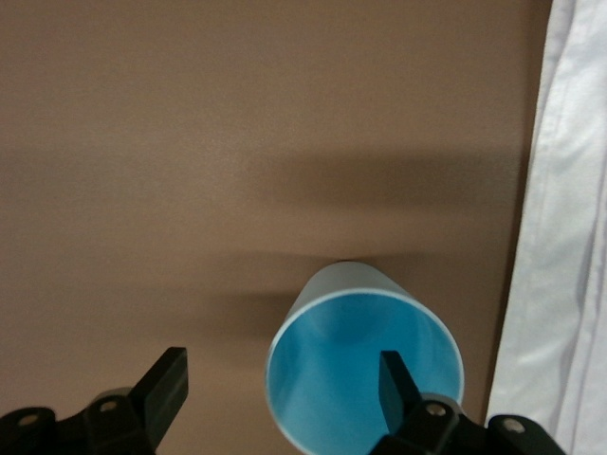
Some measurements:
Q: I'm wondering how far the spot at x=212, y=430 is from the spot at x=580, y=394. In millimeters, please. Roughly is fine. Just the number.
A: 233
Q: Depth to the spot at x=580, y=394, please. In millimeters, please. Roughly is fine. Just the number.
A: 224
Q: Can you tell if the spot at x=181, y=379 is more than 300 millimeters away from the camera? Answer yes or no.
A: no
Q: How far is the spot at x=537, y=112 from me, looking through this camera in millimeters? Roughly is fine. Just the number.
A: 200
Q: Compared with the spot at x=212, y=430, is the spot at x=406, y=408 farther from the camera? Answer yes or no.
A: no
